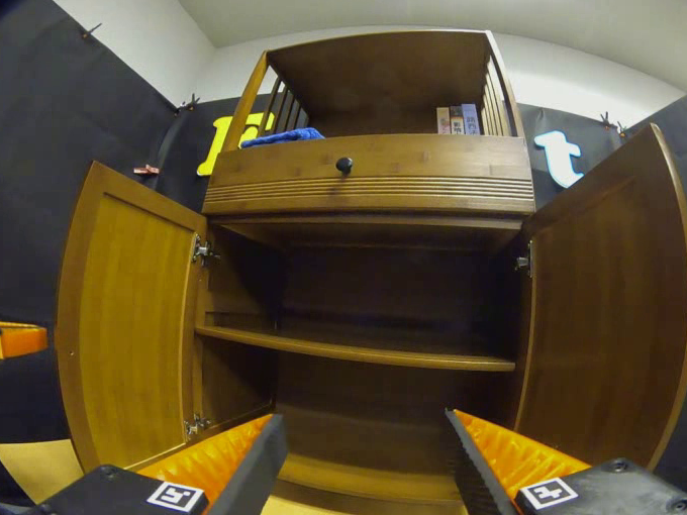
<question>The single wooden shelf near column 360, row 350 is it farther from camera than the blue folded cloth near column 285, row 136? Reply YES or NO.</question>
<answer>NO</answer>
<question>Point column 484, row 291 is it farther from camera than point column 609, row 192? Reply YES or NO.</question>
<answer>YES</answer>
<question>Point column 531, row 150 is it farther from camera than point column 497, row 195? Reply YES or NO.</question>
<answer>YES</answer>
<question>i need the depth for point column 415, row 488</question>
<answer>43.9cm</answer>
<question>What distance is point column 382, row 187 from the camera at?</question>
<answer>47.8cm</answer>
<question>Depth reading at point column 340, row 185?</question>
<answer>49.7cm</answer>
